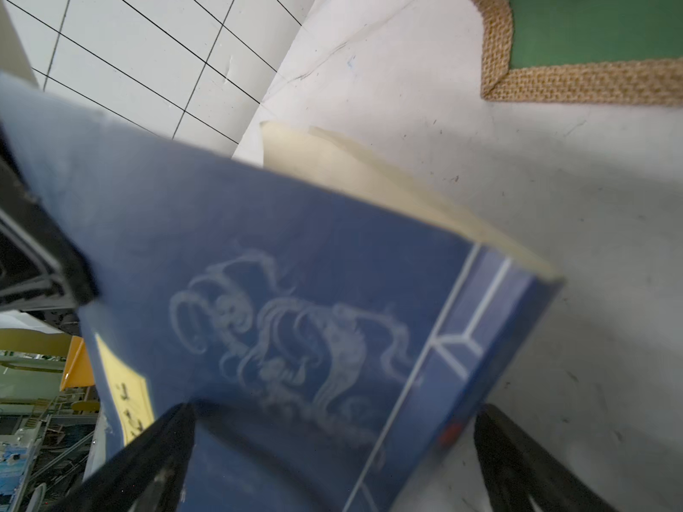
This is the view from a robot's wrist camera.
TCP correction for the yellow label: 73mm left / 5mm up
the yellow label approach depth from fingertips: 9mm
